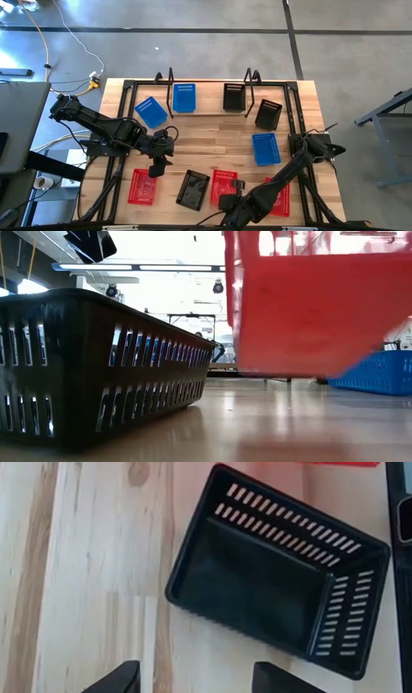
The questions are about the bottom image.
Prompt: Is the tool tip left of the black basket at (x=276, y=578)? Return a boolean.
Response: true

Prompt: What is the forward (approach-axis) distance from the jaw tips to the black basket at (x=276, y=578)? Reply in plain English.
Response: The gripper's remaining advance to be level with the black basket at (x=276, y=578) is 22.0 cm.

